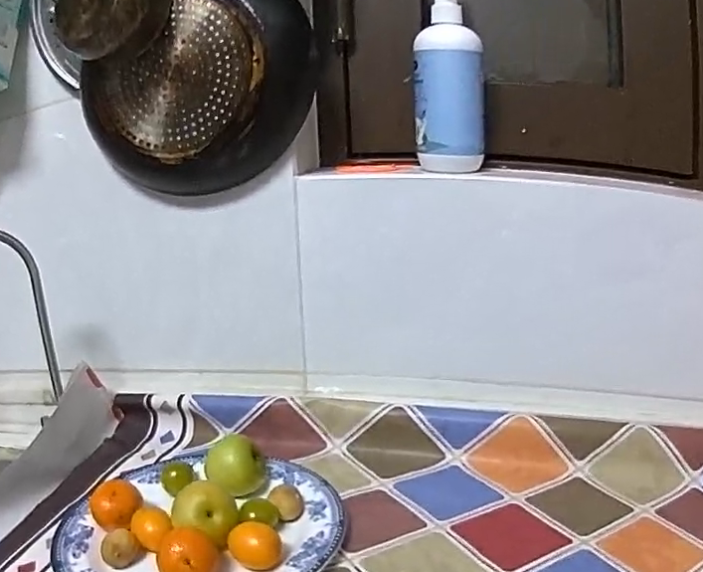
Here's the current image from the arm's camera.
Operator: How far away does the spot at <127, 75> sit from the point where this was shot?
Robot: Looks like 0.503 m.
Operator: How far away does the blue-and-white plate seen at <335, 522> sit from the point where this was shot?
Robot: Looks like 0.406 m.
Operator: How far away does the spot at <620, 459> sit from the point where this was shot?
Robot: Looks like 0.479 m.
